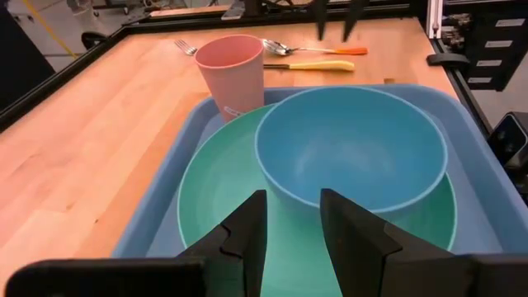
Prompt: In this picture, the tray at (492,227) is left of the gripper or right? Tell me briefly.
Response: The tray? right.

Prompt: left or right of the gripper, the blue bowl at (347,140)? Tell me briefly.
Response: Right for the blue bowl.

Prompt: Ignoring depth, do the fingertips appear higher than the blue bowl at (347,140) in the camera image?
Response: No.

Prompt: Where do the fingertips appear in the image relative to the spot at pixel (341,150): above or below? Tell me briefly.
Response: In the image, the fingertips are below the spot at pixel (341,150).

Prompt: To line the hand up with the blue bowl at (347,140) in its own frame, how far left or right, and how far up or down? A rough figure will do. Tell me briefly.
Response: Move 72 millimetres right and 26 millimetres down.

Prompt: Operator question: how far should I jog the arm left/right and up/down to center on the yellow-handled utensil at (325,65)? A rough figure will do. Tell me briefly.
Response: I'd say 88 millimetres right and 38 millimetres up.

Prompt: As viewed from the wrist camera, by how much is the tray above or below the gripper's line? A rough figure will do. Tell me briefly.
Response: I'd say 81 millimetres down.

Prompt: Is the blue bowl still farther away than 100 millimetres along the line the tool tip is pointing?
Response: Yes

